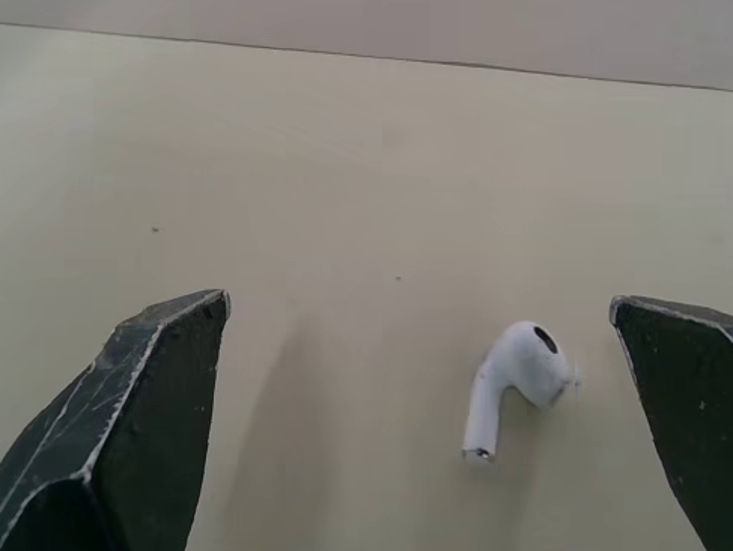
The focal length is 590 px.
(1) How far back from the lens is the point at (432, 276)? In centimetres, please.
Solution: 12.9 centimetres.
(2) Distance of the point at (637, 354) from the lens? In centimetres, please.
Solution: 9.4 centimetres.
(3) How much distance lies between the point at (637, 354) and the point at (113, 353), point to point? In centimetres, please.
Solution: 7.7 centimetres.
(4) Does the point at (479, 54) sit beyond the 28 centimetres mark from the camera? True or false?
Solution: False.
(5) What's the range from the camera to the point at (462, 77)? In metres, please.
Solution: 0.174 metres.
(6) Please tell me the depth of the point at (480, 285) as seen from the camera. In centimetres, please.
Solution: 12.6 centimetres.
